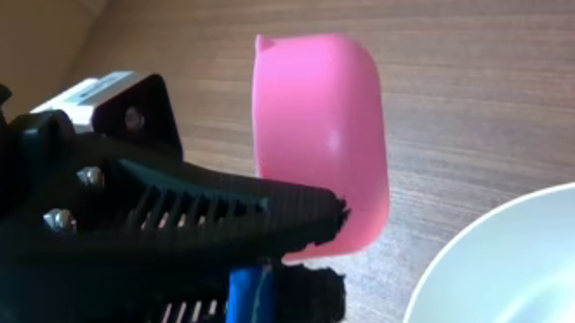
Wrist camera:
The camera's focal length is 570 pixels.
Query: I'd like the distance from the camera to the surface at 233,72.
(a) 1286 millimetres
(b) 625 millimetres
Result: (b)
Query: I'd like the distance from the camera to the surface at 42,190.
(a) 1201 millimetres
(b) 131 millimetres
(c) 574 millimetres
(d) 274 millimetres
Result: (b)
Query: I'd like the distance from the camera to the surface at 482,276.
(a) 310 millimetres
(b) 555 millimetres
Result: (a)
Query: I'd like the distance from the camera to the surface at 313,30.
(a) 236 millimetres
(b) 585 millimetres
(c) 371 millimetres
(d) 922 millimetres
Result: (b)
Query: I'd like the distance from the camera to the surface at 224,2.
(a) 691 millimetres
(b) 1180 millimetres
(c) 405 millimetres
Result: (a)
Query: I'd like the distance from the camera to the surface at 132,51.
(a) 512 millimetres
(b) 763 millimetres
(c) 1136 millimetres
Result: (b)
